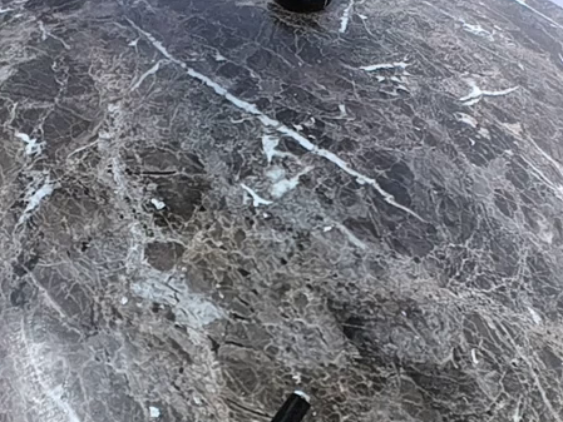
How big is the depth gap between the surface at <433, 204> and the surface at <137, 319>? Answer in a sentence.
How much farther the surface at <433, 204> is than the surface at <137, 319> from the camera: 5 centimeters.
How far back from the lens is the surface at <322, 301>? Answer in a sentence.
The surface at <322, 301> appears at a camera distance of 17 centimeters.
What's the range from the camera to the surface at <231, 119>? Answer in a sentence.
The distance from the camera to the surface at <231, 119> is 24 centimeters.
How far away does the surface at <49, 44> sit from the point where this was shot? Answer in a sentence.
The surface at <49, 44> lies at roughly 29 centimeters from the camera.
